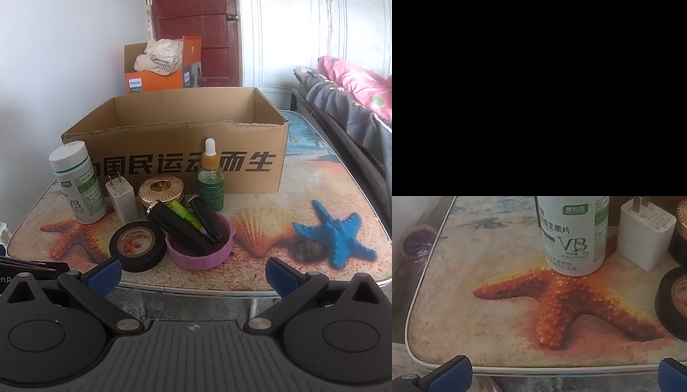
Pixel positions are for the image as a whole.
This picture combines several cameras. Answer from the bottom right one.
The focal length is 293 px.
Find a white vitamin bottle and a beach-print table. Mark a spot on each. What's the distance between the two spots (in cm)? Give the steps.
White vitamin bottle: at (572, 209), depth ≈ 19.0 cm
Beach-print table: at (502, 331), depth ≈ 21.9 cm
Difference in the image plane ≈ 10.0 cm
Depth difference = 21.9 − 19.0 = 2.9 cm
Distance = √(difference in the image plane² + depth difference²) = √(10.0² + 2.9²) = 10.4 cm
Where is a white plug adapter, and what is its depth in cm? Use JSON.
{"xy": [647, 232], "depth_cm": 22.0}
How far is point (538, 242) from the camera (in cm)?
27.5
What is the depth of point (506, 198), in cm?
32.3
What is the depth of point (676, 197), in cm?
25.3
